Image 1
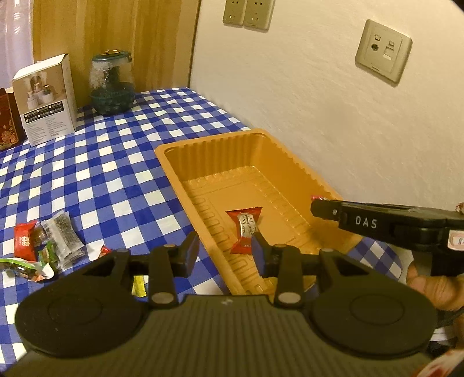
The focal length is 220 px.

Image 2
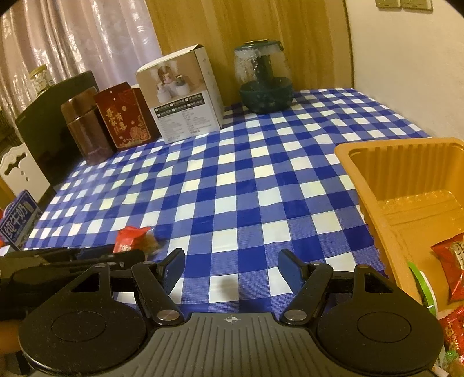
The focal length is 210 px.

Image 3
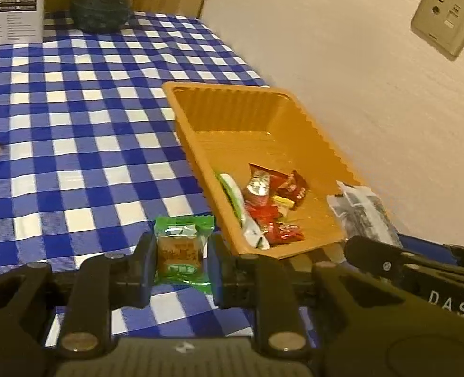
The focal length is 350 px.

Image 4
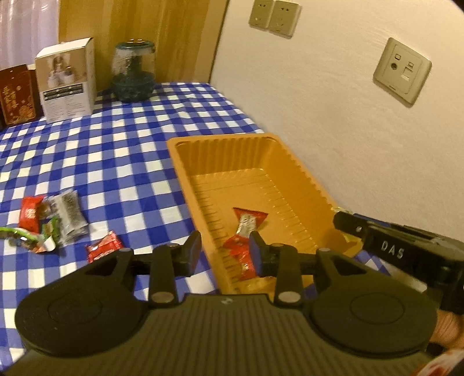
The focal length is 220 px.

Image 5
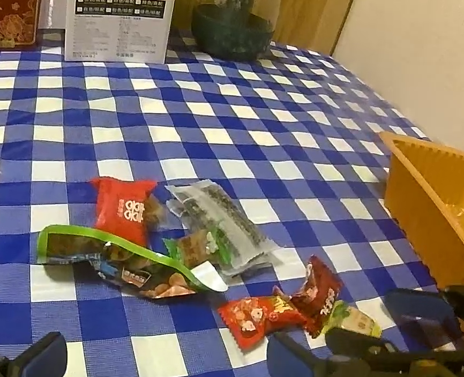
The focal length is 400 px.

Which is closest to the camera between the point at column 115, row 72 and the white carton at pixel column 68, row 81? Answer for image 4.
the white carton at pixel column 68, row 81
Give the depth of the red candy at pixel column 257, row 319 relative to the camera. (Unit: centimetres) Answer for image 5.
The red candy at pixel column 257, row 319 sits about 23 centimeters away.
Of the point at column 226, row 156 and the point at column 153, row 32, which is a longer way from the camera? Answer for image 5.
That would be the point at column 153, row 32.
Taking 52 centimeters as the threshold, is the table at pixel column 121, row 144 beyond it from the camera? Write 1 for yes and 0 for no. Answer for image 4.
0
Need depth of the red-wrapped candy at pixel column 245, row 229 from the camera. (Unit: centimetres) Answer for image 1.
About 27 centimeters.
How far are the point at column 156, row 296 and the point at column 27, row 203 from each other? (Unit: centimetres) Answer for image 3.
It comes to 17 centimeters.
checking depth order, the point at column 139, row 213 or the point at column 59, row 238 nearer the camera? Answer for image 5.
The point at column 59, row 238 sits closer.
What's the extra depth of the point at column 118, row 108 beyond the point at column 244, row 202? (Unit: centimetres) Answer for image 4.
The gap is 13 centimeters.
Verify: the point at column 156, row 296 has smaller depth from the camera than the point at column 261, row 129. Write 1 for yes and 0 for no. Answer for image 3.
1
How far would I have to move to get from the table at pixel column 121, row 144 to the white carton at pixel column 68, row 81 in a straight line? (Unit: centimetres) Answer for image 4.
About 23 centimeters.
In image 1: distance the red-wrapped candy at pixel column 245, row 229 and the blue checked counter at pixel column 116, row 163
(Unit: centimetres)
They're about 28 centimeters apart.
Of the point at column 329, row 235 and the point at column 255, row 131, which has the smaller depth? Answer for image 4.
The point at column 329, row 235, I think.
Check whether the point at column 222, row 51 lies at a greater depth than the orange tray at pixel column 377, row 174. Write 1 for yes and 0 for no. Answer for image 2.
1
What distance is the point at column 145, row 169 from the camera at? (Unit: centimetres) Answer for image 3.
Roughly 42 centimeters.
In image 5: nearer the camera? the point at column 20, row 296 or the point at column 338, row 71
The point at column 20, row 296 is nearer the lens.
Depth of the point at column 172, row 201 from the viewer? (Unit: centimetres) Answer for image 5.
Looks like 31 centimeters.
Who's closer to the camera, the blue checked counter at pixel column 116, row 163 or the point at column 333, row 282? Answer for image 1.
The point at column 333, row 282, it seems.
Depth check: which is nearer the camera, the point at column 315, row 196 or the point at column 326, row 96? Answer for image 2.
The point at column 315, row 196 is closer to the camera.
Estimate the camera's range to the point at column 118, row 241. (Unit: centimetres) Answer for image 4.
Estimated at 25 centimeters.
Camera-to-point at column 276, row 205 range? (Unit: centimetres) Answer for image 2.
It's about 25 centimeters away.
